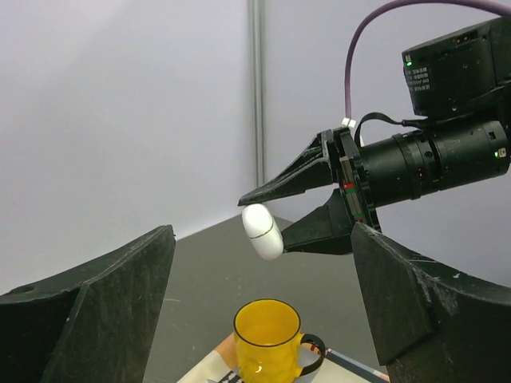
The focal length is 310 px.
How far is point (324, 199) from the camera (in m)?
0.899
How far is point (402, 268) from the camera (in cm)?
9.3
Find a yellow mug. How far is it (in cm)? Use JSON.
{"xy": [268, 338], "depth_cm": 45.7}
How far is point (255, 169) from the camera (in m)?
1.034
